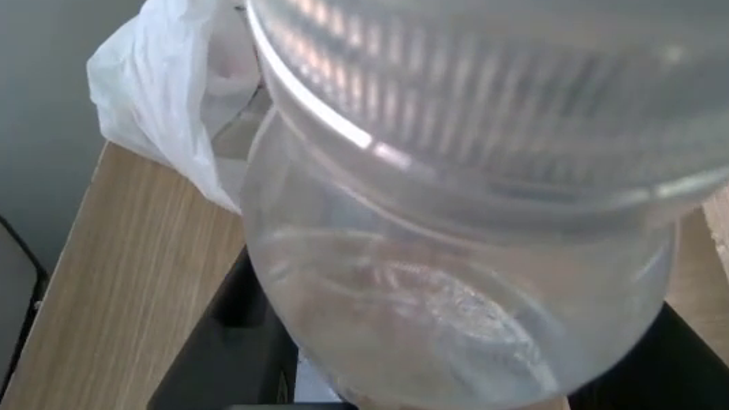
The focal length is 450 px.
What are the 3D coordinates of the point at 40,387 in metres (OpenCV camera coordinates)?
(-0.190, 0.107, 0.261)

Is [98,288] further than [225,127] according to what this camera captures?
No

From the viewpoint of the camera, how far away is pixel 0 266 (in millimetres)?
731

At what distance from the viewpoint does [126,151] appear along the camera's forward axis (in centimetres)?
33.8

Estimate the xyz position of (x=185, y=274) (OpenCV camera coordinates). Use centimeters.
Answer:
(-13.0, 5.1, 32.7)

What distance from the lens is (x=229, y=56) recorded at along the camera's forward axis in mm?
382

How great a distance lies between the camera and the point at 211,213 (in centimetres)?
35.4

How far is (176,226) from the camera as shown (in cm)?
33.6

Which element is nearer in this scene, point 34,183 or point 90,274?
point 90,274

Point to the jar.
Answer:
(472, 202)

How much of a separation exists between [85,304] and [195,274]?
7.1 centimetres

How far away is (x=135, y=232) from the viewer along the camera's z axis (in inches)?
12.61

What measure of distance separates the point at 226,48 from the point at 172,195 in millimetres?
134

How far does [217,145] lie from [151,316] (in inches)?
5.67

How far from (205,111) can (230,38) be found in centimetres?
6.8

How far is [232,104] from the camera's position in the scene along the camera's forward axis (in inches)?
15.06

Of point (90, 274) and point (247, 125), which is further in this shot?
point (247, 125)

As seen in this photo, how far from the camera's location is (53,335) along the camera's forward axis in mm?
273
